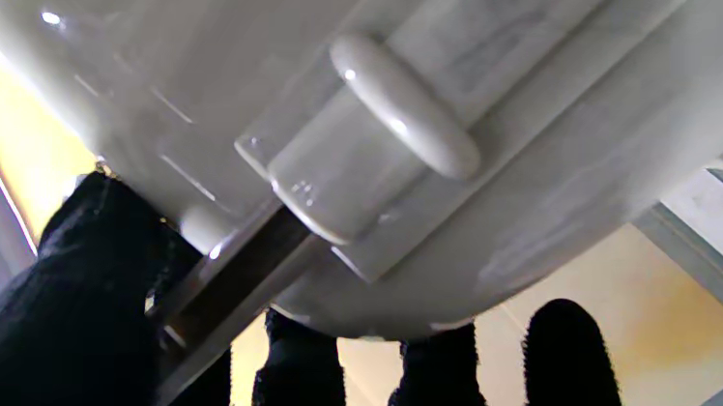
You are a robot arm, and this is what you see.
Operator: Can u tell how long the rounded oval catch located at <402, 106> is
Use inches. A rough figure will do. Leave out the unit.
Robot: 1
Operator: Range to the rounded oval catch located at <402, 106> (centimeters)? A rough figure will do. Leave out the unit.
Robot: 6
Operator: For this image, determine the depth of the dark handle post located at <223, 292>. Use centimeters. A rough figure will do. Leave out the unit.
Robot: 8
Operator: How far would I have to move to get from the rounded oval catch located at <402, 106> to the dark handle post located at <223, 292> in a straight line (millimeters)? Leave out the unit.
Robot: 39
